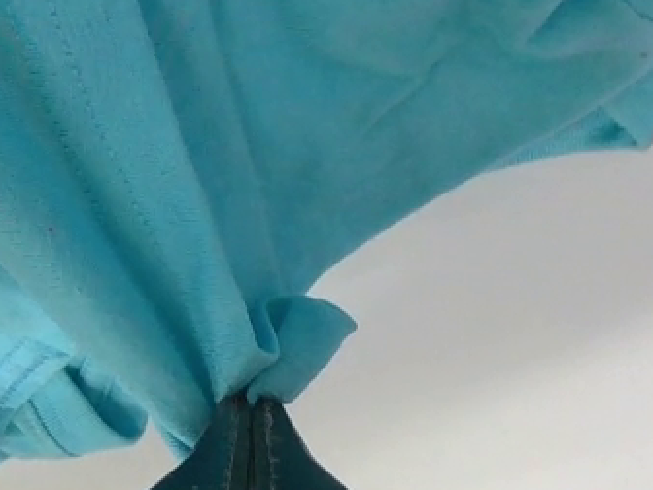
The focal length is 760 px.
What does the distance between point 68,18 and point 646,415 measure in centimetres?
20.2

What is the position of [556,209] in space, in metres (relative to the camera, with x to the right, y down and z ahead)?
(0.055, -0.008, 0.191)

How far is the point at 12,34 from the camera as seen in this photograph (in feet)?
0.455

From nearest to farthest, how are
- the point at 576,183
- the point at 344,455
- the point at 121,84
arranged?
the point at 121,84 < the point at 576,183 < the point at 344,455

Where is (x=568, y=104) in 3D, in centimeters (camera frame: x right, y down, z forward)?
(4.8, -2.8, 15.8)

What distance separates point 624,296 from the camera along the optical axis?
0.209 m

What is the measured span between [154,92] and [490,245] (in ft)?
0.312

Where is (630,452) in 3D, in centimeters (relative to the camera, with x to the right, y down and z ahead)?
(9.9, 6.8, 25.3)

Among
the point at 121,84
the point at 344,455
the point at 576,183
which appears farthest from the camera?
the point at 344,455

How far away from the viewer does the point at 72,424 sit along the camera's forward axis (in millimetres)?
208

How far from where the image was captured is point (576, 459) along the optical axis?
0.254 meters

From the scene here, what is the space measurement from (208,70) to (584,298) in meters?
0.119

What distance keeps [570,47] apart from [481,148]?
0.025m

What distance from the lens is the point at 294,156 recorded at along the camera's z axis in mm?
161

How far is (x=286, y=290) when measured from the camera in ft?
0.550

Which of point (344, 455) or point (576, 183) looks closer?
point (576, 183)

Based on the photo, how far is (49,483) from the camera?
0.798 ft

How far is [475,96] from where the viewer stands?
0.158 metres

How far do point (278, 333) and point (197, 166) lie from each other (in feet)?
0.125

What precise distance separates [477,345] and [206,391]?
3.57 inches

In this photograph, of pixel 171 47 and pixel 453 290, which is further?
pixel 453 290

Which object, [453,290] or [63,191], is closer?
[63,191]

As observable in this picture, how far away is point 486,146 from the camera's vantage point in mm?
163
